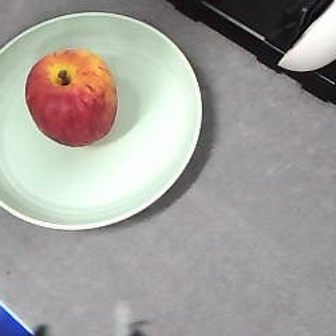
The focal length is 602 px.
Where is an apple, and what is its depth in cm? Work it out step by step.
Location: (71, 97)
Edge pixels: (71, 48), (71, 146)
Apparent size = 146 - 48 = 98 px
True size ≈ 7.4 cm
Distance = focal length · true size / apparent size = 602 · 7.4 / 98 = 45.5 cm
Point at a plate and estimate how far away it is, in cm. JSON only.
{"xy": [145, 121], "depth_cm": 50.2}
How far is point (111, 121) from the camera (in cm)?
48.6
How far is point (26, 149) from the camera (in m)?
0.509
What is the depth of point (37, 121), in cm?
47.0
